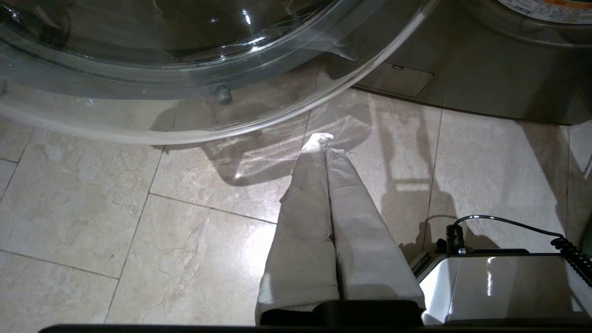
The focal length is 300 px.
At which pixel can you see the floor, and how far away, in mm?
[115, 221], 715 mm

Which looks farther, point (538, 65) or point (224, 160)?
point (224, 160)

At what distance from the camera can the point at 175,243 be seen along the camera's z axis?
0.71 metres

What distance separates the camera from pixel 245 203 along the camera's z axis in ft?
2.40

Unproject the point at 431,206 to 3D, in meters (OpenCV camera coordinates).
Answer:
(0.334, 0.087, 0.732)

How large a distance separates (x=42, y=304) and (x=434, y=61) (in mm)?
1002

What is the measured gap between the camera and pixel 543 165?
0.76 metres

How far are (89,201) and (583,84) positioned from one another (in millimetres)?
1110

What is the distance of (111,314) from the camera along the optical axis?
67.0 cm

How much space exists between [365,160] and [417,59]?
0.849 ft

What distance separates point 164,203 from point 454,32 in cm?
70.5

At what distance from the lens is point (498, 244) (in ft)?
2.33

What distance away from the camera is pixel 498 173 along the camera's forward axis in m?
0.75

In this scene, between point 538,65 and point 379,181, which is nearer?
point 538,65

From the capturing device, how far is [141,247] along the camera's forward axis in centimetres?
70.3

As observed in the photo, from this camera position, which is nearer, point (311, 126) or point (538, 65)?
point (538, 65)

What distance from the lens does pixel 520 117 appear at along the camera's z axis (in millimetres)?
760

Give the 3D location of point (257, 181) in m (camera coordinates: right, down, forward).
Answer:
(-0.091, 0.026, 0.743)
